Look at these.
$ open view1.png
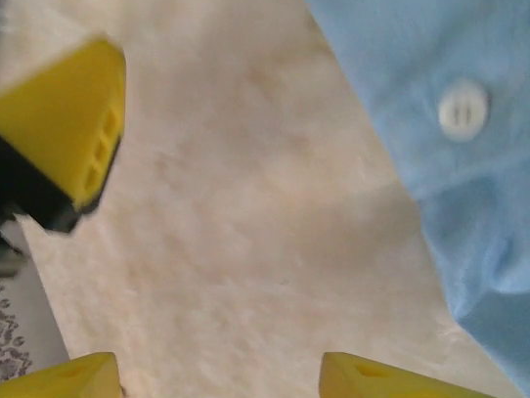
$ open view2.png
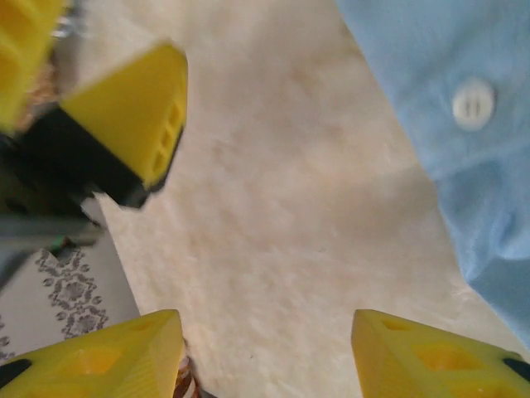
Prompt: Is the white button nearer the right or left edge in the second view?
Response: Right.

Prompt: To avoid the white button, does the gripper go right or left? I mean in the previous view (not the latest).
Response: Left.

